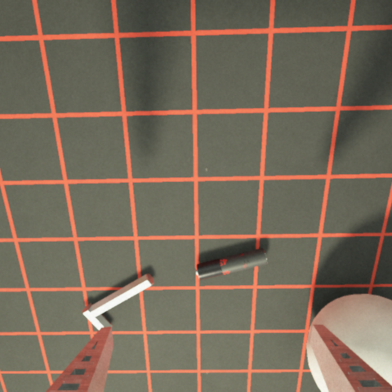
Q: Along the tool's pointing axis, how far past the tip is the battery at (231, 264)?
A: About 6.0 centimetres.
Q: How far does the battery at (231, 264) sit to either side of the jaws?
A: About 1.7 centimetres to the right.
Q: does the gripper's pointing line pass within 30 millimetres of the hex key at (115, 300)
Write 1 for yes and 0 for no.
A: 0
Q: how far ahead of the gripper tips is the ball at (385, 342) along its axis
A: Estimated 1.5 centimetres.
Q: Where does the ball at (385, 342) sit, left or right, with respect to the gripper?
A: Easy: right.
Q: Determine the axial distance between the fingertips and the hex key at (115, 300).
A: Still 6.4 centimetres.
